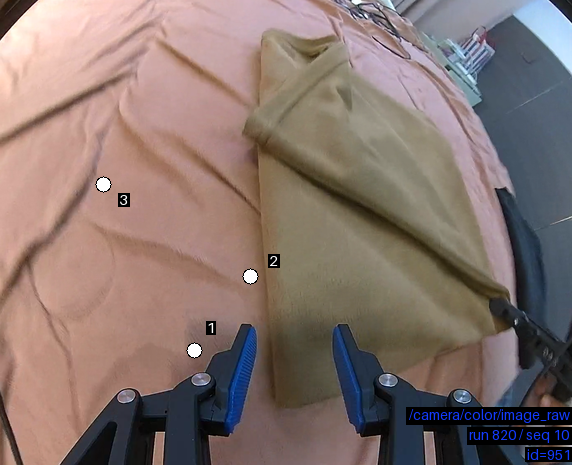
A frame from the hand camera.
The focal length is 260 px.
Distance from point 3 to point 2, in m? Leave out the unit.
0.105
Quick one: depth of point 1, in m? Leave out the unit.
0.112
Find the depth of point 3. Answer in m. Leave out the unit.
0.121
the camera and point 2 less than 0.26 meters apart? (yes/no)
Yes.
